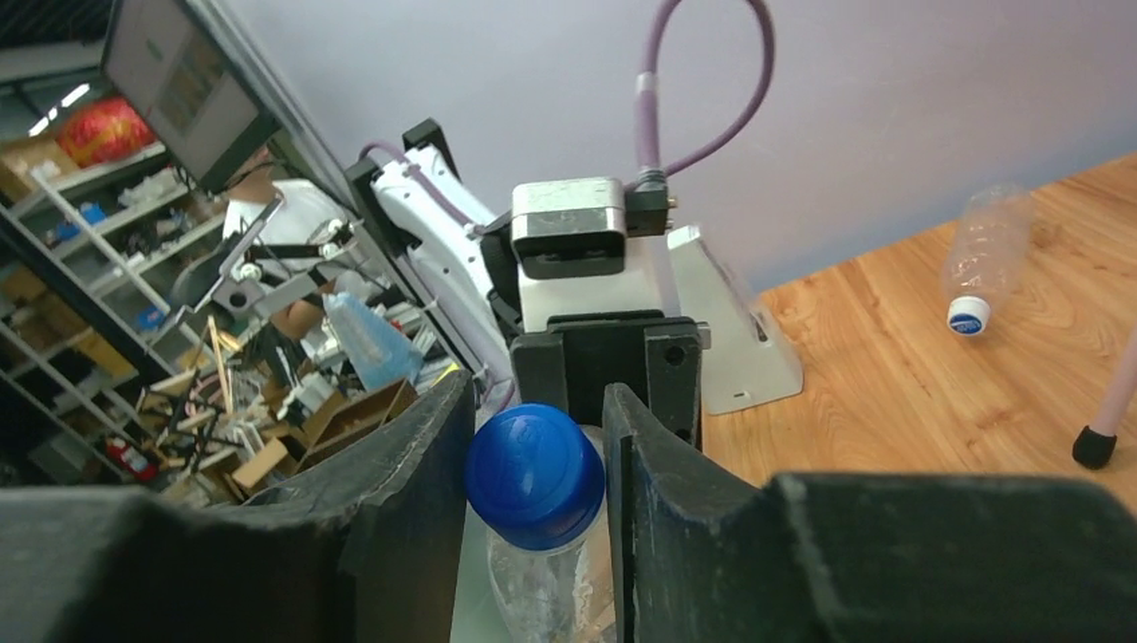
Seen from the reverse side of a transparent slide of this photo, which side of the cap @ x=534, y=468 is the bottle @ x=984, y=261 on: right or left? left
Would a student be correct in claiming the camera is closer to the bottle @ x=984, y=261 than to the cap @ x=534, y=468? no
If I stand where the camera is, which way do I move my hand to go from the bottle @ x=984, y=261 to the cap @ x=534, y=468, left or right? left
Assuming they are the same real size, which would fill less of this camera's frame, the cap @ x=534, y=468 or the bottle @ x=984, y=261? the bottle
